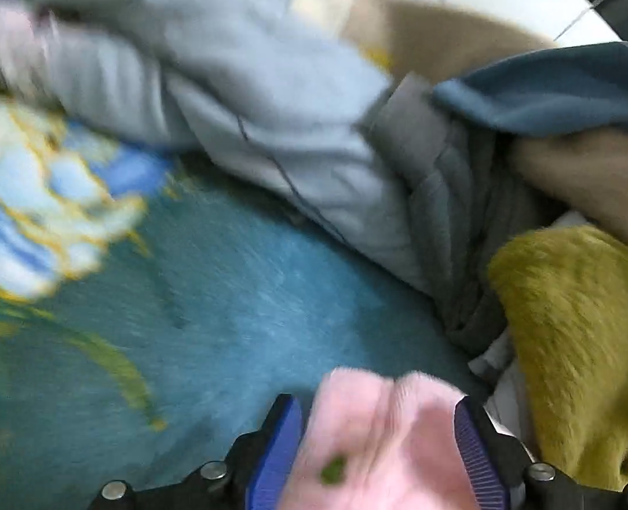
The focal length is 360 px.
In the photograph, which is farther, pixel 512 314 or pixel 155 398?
pixel 512 314

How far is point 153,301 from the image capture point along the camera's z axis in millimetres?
156

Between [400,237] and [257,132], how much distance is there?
0.114 metres

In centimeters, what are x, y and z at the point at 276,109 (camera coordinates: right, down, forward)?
(-2.4, -8.6, 19.7)

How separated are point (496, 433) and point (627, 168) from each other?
0.624 feet

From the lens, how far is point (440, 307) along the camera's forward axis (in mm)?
231

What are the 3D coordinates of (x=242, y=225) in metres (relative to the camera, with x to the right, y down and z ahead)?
(-0.041, -0.018, 0.203)

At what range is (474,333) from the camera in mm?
217

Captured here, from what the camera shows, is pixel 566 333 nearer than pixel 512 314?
Yes

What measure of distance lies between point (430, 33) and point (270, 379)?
0.966 feet

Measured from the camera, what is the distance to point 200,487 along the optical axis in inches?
2.68

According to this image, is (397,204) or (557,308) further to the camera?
(397,204)

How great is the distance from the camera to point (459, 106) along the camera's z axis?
0.659 feet

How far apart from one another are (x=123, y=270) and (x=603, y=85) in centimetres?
30.4

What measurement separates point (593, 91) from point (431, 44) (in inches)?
5.61

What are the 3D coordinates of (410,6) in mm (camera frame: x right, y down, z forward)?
(73, -229, 256)

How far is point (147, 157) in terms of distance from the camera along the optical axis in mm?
204

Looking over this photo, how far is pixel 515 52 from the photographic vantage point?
0.700ft

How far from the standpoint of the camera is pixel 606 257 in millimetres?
139

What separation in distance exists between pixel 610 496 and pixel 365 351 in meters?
0.147

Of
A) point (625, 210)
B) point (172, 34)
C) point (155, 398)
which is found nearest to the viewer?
point (155, 398)

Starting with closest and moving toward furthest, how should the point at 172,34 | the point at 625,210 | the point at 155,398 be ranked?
the point at 155,398, the point at 625,210, the point at 172,34

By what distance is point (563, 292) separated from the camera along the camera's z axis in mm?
142
